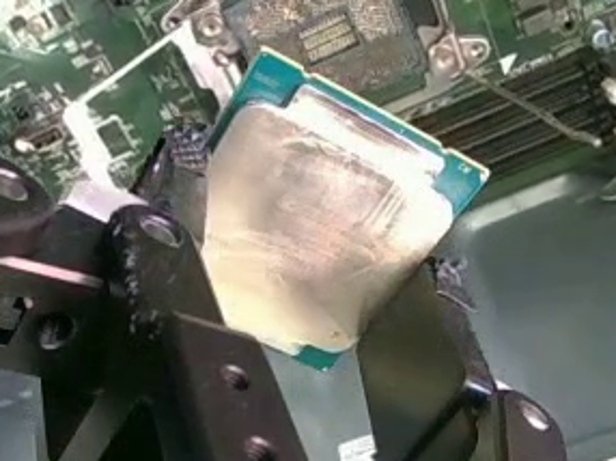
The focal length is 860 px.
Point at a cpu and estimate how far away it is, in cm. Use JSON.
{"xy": [324, 222], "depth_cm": 14.5}
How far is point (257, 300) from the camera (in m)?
0.155
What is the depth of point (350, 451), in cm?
27.8
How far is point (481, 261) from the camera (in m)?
0.326
